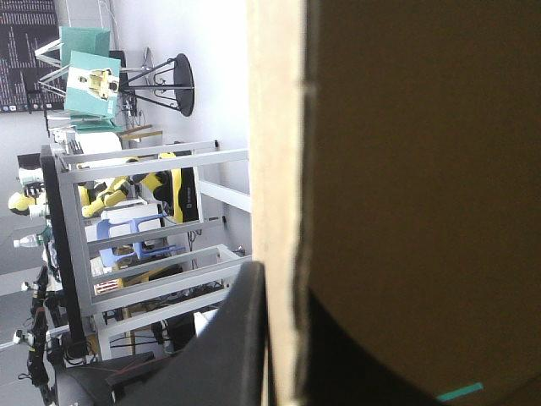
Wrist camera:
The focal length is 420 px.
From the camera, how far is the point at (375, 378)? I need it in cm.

6.5 centimetres

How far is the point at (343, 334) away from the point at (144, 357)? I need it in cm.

159.5 centimetres

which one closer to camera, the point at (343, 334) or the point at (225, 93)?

the point at (343, 334)

